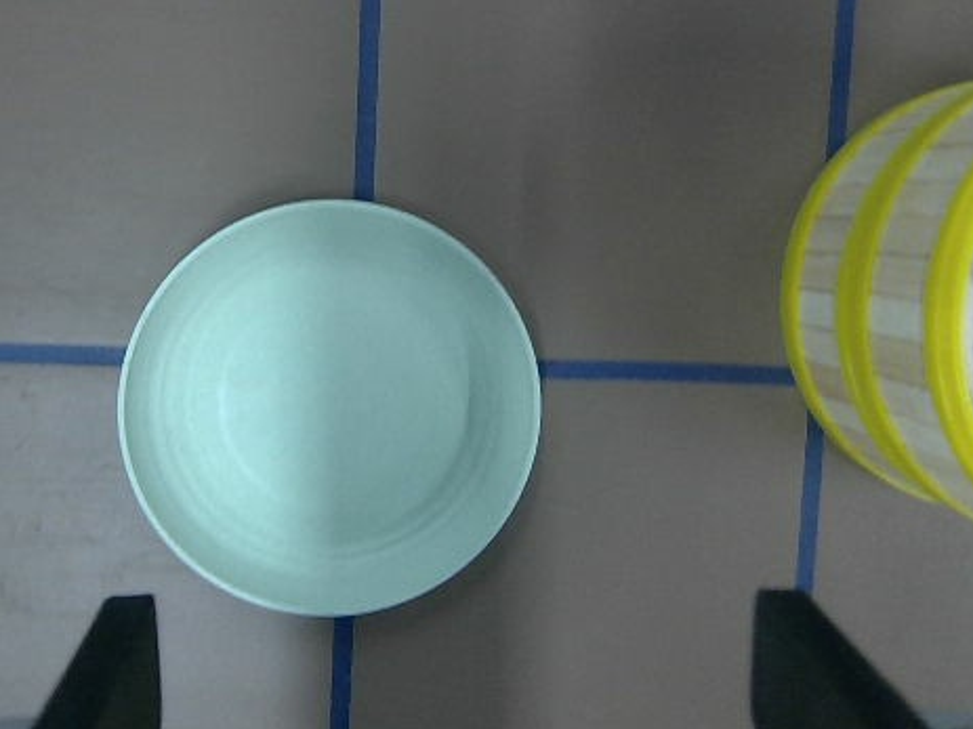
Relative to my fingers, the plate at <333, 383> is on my left.
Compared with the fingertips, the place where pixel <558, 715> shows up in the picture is lower.
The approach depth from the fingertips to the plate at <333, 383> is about 32.3 cm.
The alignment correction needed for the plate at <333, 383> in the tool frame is 3.3 cm left and 3.5 cm down.
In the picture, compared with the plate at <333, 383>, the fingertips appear lower.
